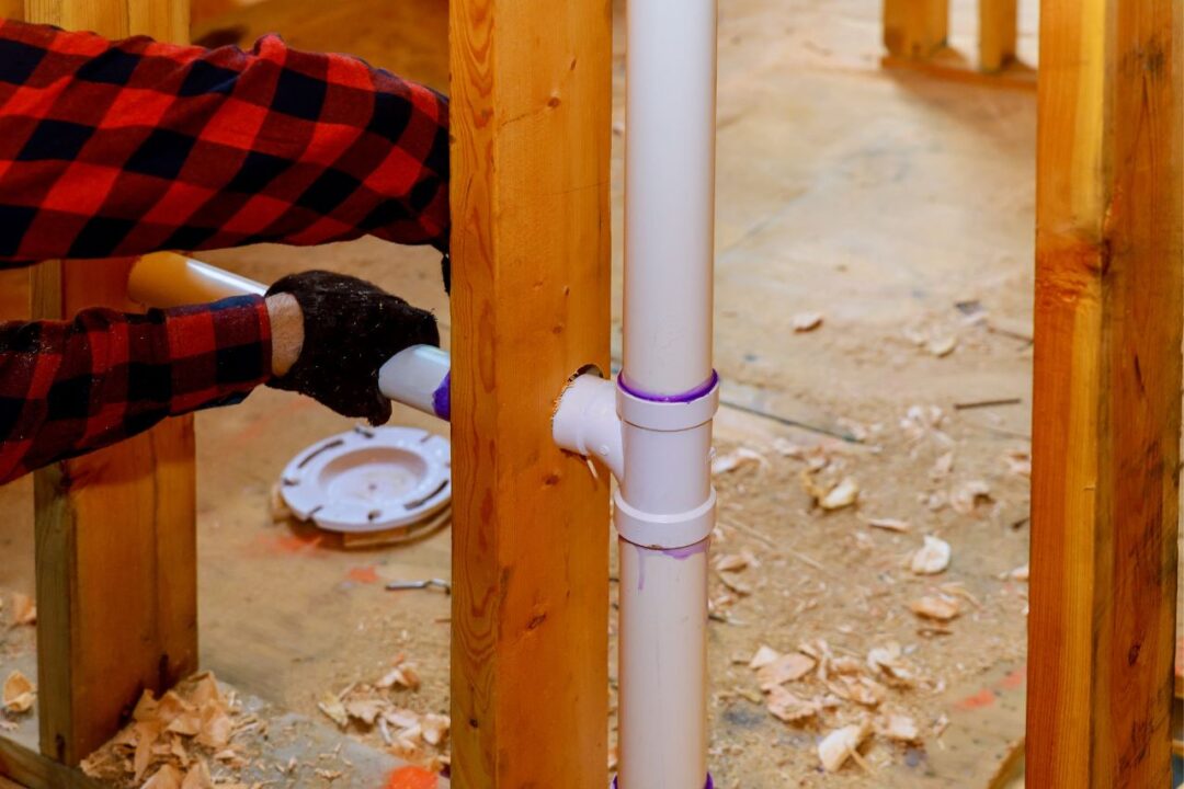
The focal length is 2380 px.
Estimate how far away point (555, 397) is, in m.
1.623
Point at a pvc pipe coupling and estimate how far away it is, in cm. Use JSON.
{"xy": [647, 456], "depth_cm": 156.8}
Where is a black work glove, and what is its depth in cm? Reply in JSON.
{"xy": [350, 341], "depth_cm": 171.4}
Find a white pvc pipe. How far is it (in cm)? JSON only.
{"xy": [216, 285], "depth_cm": 183.4}
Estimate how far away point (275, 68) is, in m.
1.517
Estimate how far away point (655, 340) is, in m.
1.545
